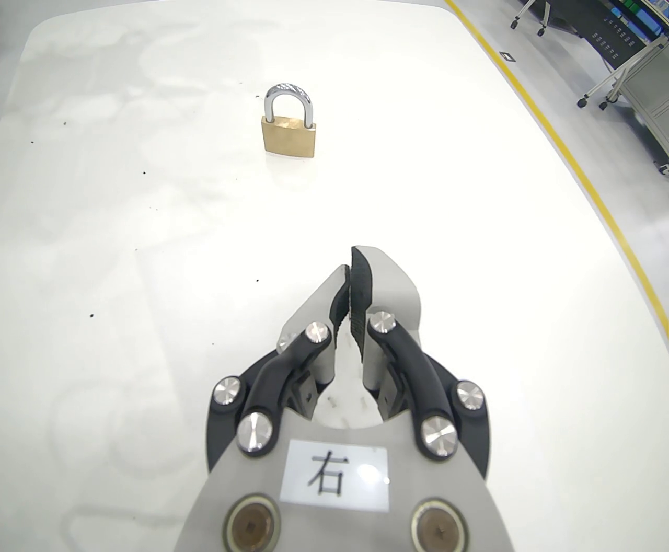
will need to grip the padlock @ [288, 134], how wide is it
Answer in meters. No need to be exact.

It measures about 0.04 meters.

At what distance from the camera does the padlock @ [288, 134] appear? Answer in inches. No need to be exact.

Depth: 8 inches.

